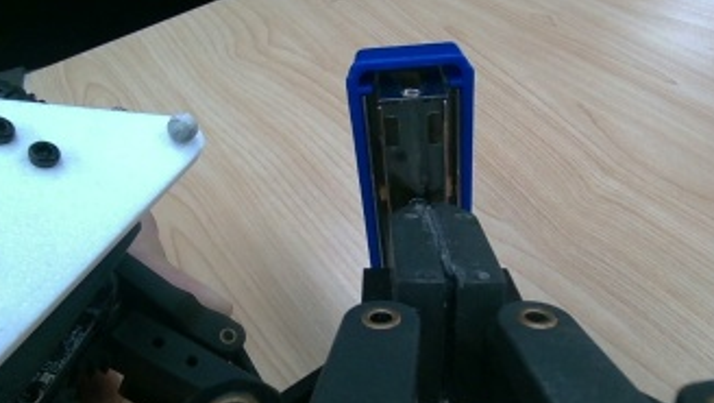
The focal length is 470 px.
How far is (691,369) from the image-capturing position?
0.548 feet

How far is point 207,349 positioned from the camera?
13.5 cm

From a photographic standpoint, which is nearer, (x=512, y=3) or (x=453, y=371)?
(x=453, y=371)

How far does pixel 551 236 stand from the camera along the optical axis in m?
0.214

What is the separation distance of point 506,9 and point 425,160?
0.278 metres

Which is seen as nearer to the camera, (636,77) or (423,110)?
(423,110)

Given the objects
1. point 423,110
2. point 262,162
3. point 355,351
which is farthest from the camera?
point 262,162

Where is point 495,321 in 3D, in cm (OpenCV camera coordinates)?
(2.2, 1.9, 7.2)

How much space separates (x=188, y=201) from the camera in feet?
0.852

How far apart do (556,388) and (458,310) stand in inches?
0.90

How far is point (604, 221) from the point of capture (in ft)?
0.706

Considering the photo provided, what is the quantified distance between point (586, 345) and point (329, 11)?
1.163ft

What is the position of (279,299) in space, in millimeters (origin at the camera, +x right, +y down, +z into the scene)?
(-34, 44, 213)

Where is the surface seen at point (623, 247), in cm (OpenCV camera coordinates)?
(12.1, 2.1, 20.5)

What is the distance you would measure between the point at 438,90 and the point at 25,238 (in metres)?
0.081

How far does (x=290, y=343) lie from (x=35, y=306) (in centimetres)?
14.0

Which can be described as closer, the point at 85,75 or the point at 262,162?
the point at 262,162

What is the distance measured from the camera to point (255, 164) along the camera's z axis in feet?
0.892

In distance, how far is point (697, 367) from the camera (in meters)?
0.167

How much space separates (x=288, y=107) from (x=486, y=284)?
0.807ft

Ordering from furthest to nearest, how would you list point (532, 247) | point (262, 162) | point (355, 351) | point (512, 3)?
1. point (512, 3)
2. point (262, 162)
3. point (532, 247)
4. point (355, 351)

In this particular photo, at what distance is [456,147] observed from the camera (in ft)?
0.369

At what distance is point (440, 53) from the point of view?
110 mm
